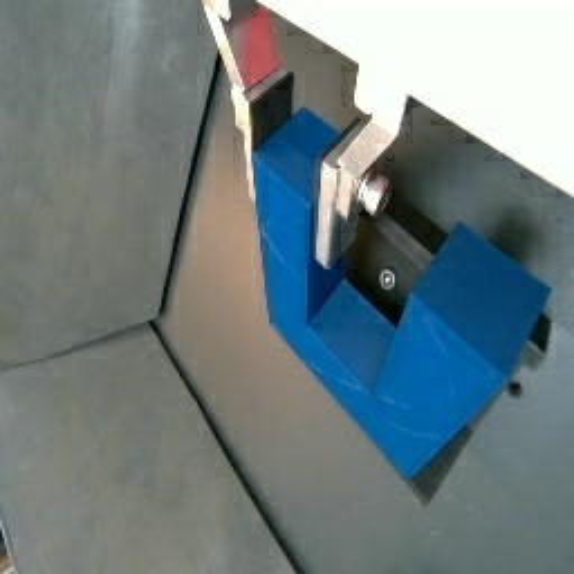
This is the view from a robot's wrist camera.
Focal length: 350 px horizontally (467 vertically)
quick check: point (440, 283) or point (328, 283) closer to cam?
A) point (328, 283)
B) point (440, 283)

B

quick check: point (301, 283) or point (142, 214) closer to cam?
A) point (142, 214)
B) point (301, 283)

B

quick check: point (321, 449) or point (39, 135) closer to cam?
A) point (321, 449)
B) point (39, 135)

A

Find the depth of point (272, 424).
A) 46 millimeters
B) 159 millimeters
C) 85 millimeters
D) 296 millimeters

D

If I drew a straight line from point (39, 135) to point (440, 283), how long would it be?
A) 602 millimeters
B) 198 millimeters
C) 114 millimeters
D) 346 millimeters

D

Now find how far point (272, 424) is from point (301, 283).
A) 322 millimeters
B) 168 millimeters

B

